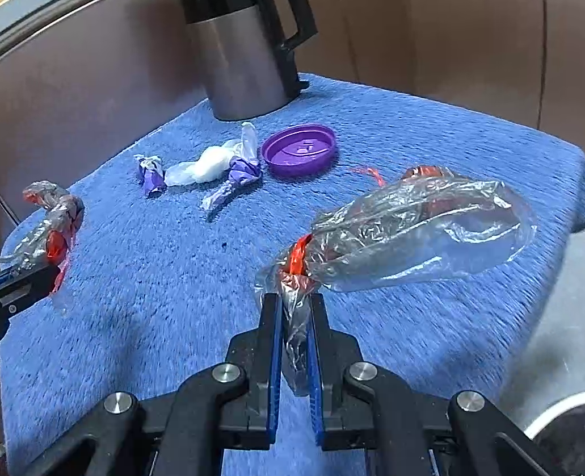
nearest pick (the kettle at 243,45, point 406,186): point 406,186
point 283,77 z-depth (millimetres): 471
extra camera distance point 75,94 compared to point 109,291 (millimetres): 145
